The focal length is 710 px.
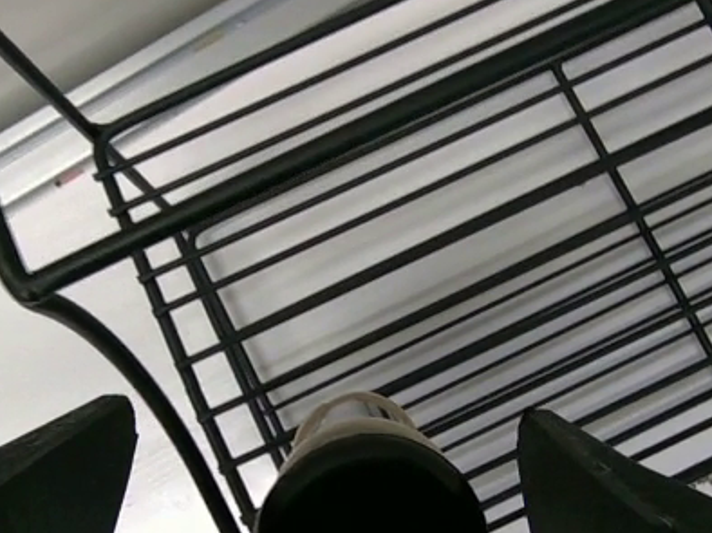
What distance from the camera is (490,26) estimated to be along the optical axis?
406 mm

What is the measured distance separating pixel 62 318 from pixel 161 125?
280 mm

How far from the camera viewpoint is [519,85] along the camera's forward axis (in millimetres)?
395

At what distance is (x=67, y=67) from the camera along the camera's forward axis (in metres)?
0.412

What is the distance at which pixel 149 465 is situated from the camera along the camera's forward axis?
360 millimetres

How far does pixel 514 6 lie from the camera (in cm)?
40.7

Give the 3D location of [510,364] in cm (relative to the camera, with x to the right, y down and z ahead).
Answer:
(8.0, 5.1, 36.4)

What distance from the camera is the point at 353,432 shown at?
0.423ft

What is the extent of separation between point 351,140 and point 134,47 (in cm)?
33.6

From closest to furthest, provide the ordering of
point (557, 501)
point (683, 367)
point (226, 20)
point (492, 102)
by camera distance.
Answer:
point (557, 501) < point (683, 367) < point (492, 102) < point (226, 20)

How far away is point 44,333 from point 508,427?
25.0 cm

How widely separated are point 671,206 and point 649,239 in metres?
0.024

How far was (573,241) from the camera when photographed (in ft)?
1.223

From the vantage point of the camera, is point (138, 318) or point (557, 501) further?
point (138, 318)

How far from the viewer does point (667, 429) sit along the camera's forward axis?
1.168ft

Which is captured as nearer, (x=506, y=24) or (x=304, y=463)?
(x=304, y=463)

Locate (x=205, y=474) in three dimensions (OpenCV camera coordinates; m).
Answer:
(-0.039, 0.054, 0.179)

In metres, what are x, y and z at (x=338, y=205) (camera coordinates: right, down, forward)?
(-0.009, -0.032, 0.386)

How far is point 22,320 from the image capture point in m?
0.378

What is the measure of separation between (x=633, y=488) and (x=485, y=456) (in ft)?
0.890

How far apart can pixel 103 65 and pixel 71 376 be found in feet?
0.600

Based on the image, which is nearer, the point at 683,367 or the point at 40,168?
the point at 683,367

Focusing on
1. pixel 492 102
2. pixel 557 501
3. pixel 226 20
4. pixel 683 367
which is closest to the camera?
pixel 557 501
